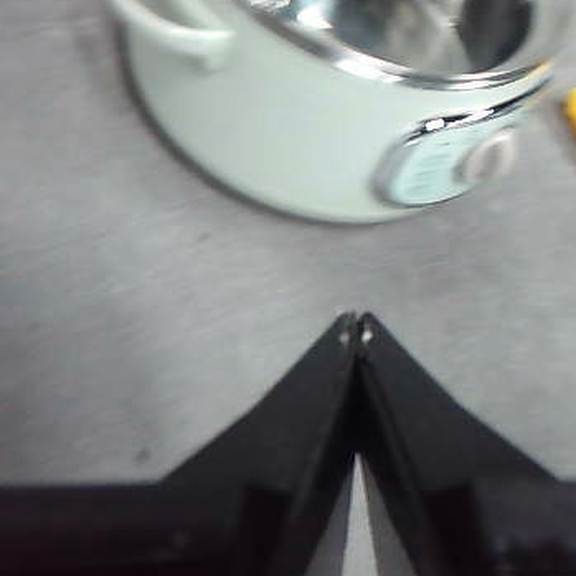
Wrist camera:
Forward gap along the approach axis between gripper tips and the pot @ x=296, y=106?
Answer: 23.7 cm
Is the closest approach of the TCP's axis to the pot within 2 cm? Write 1 for yes and 0 for no.
Answer: 0
